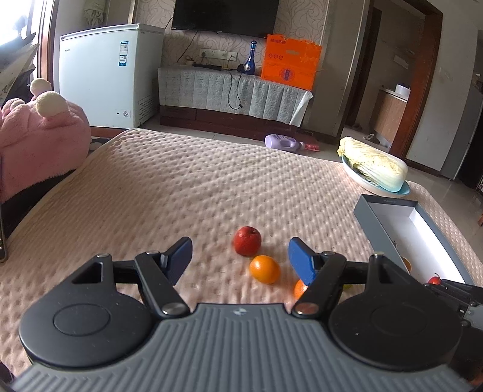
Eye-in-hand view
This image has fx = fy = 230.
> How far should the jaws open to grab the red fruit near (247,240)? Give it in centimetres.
3.3 cm.
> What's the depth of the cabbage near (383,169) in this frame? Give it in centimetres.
45.4 cm.
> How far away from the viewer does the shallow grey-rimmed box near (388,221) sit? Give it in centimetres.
36.8 cm.
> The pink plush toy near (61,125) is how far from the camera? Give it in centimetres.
27.4 cm.
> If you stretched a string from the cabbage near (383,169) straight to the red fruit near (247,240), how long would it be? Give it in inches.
15.6 in.
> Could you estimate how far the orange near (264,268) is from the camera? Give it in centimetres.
22.9 cm.
